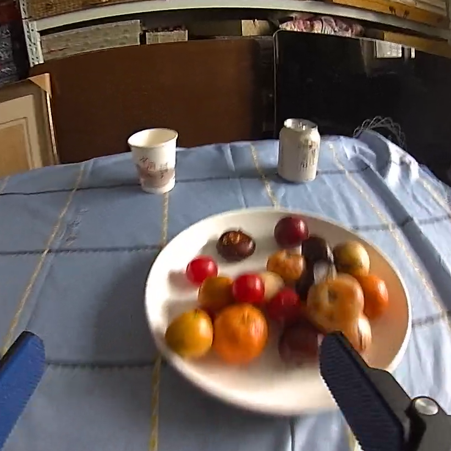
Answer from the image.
1. Ignoring how they appear in the image, which is smaller: the yellow fruit located at (x=190, y=331) or the paper cup?
the yellow fruit
2. The paper cup is staying where it is; to get the round white plate located at (x=267, y=386) there, must it go farther from the camera or closer to it?
farther
3. From the camera's view, to reach the paper cup, which way must the round white plate located at (x=267, y=386) travel horizontally?
left
4. Horizontally in the image, is the round white plate located at (x=267, y=386) on the left or the right of the yellow fruit located at (x=190, y=331)?
right
